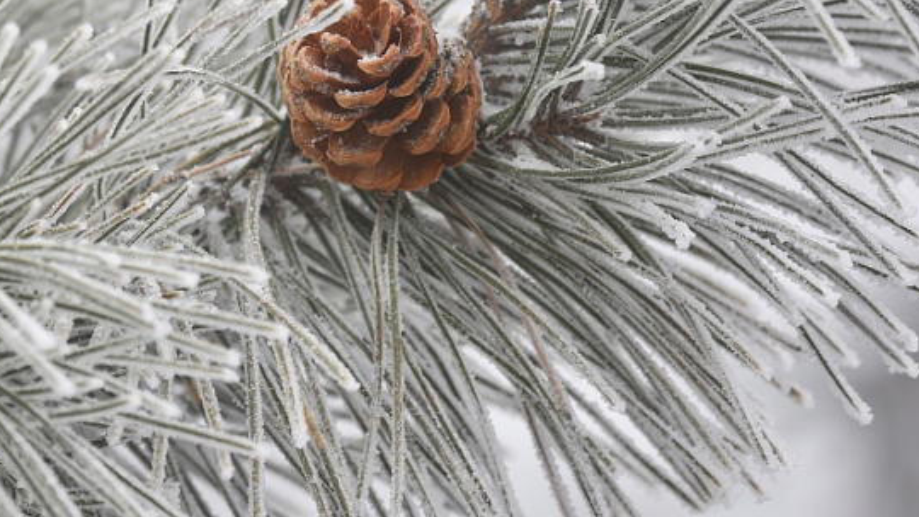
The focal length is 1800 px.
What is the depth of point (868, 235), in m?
0.372
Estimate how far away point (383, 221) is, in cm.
39.8
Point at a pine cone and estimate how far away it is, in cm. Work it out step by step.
Position in the image: (380, 92)
Endpoints: (315, 0), (439, 176)
Size in pixels = √((439 - 315)² + (176 - 0)²) = 215 px
Physical size ≈ 4.5 cm
Depth = focal length × physical size / size in pixels = 1800 × 4.5 / 215 = 37.7 cm
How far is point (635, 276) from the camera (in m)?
0.386
